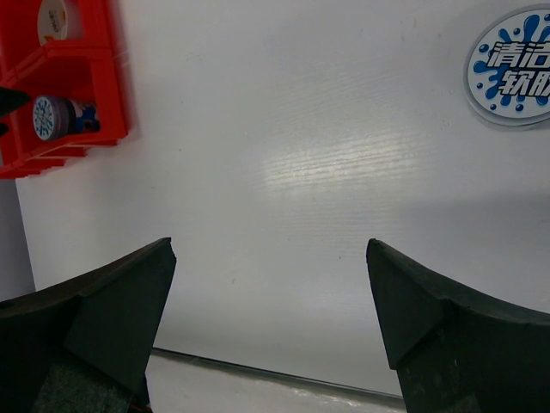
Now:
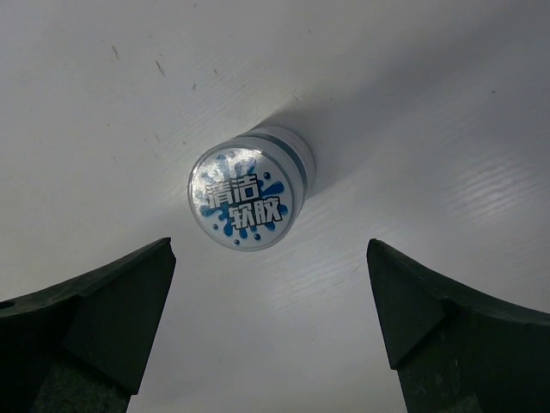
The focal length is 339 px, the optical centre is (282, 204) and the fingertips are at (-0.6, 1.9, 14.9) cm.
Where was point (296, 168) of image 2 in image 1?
out of view
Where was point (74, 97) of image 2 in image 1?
out of view
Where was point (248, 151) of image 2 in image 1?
out of view
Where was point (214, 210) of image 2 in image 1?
[489, 69]
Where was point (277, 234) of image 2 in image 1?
[544, 111]
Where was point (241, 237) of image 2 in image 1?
[501, 103]
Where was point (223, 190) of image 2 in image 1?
[514, 51]
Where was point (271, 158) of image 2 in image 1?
out of view
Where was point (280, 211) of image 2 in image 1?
out of view
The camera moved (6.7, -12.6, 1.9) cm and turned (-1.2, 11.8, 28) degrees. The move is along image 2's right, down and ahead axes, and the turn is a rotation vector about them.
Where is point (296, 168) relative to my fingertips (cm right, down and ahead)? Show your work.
In image 1: out of view, so can't triangulate
Depth by eye ≈ 19.1 cm
Right of the camera = (x - centre x) * depth / focal length = (296 - 282) * 19.1 / 339 = 0.8 cm
Down from the camera = (y - centre y) * depth / focal length = (168 - 204) * 19.1 / 339 = -2.0 cm
From the fingertips = (right, down, depth) - fingertips = (0.8, -2.0, 19.1) - (-0.6, 1.9, 14.9) = (1.4, -3.9, 4.2) cm
Between the fingers? no
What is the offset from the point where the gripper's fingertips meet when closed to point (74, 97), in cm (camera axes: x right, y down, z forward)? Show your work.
In image 1: out of view, so can't triangulate
Depth by eye ≈ 26.6 cm
Right of the camera ≈ -16.6 cm
Down from the camera ≈ -8.5 cm
From the fingertips = (right, down, depth) - fingertips = (-16.6, -8.5, 26.6) - (-0.6, 1.9, 14.9) = (-16.0, -10.4, 11.7) cm
Between the fingers? no
